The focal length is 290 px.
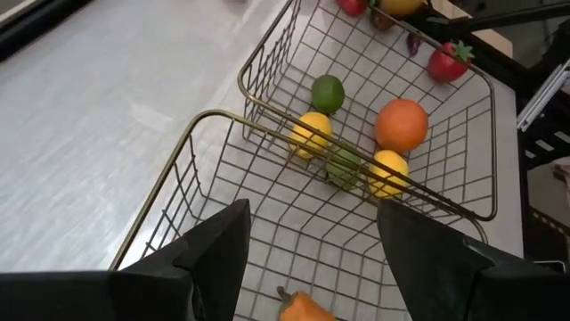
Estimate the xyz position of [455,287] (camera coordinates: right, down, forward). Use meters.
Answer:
(0.038, 0.028, 0.064)

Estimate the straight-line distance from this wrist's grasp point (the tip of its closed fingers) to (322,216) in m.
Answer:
0.259

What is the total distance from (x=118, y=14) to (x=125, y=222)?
0.284 metres

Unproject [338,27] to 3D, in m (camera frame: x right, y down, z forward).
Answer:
(0.093, -0.249, 0.525)

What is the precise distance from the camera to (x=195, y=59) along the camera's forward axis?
395 mm

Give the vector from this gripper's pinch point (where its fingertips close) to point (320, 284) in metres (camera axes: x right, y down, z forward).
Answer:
(0.027, 0.119, 0.217)

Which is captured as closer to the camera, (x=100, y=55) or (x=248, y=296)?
(x=248, y=296)

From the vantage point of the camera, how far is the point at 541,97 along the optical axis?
0.574 metres

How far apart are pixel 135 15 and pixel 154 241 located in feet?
1.015

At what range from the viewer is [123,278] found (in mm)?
38

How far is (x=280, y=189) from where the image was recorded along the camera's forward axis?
0.358 m

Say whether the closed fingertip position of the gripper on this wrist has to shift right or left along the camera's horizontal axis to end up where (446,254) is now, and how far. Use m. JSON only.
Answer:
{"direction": "right", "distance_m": 0.027}

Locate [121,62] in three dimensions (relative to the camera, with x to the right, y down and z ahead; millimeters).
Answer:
(-207, -125, 357)

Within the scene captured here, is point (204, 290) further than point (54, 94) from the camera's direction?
No

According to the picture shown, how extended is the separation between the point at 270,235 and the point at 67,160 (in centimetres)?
22.7

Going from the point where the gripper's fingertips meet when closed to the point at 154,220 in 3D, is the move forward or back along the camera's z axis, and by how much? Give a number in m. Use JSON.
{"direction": "forward", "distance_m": 0.188}

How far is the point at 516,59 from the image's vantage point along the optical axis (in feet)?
2.204

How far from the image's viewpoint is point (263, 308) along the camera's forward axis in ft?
0.975

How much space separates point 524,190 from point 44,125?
2.332ft

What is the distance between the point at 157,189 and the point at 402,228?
167 millimetres

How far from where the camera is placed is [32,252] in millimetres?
255

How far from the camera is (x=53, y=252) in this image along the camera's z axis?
0.260 m

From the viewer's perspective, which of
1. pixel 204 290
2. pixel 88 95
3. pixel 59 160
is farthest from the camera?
pixel 88 95

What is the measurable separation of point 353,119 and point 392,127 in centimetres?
6.5

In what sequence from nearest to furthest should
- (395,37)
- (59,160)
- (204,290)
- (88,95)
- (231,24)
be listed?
(204,290) → (59,160) → (88,95) → (231,24) → (395,37)

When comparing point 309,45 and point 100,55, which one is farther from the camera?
point 309,45

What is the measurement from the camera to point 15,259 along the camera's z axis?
250 mm
